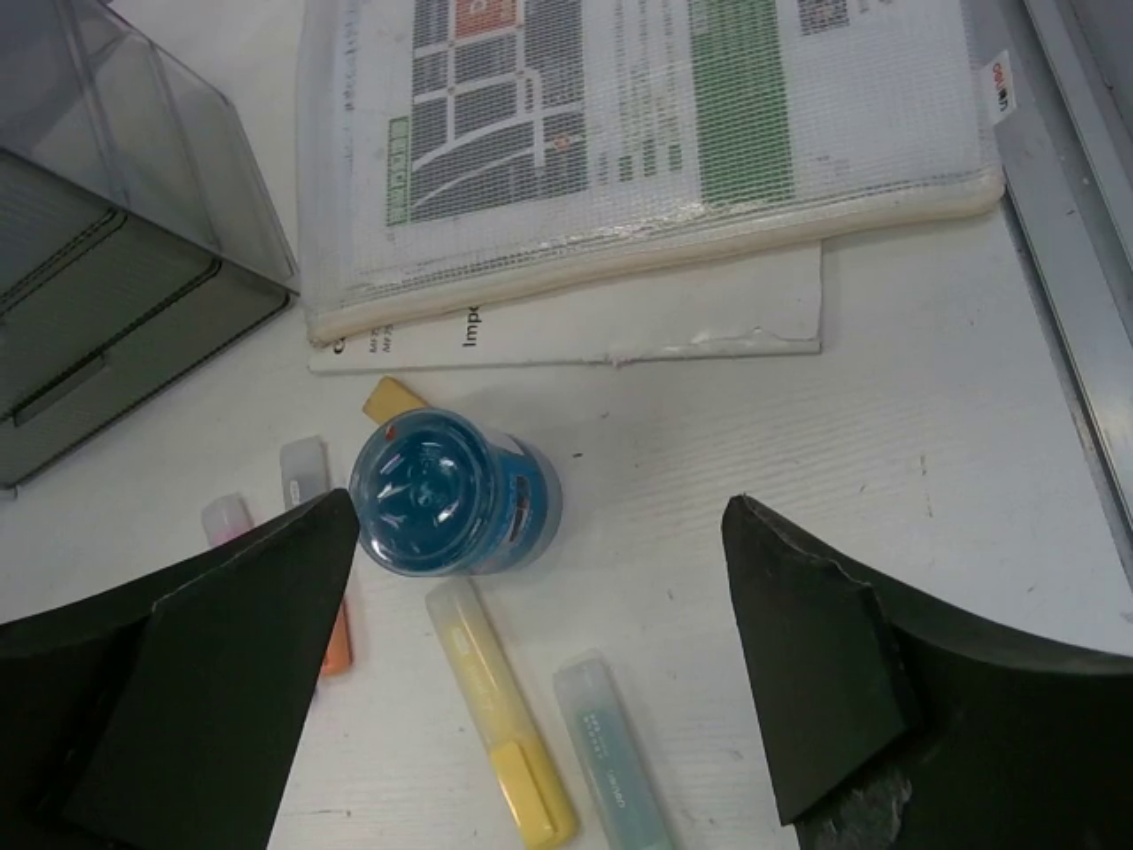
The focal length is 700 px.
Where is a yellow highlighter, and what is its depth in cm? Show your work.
Pixel: (501, 735)
Edges: (474, 726), (526, 704)
Size in the image = sqrt((526 - 474)^2 + (726 - 704)^2) = 56 px
Real size: about 2.5 cm
Distance = focal length * real size / size in the image = 700 * 2.5 / 56 = 31.2 cm
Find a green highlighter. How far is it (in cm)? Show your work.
Pixel: (615, 751)
Edges: (583, 770), (640, 750)
Size in the image = sqrt((640 - 583)^2 + (770 - 750)^2) = 60 px
Real size: about 2.5 cm
Distance = focal length * real size / size in the image = 700 * 2.5 / 60 = 29.2 cm
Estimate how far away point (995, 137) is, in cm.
28.1
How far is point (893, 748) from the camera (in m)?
0.074
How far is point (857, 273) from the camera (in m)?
0.288
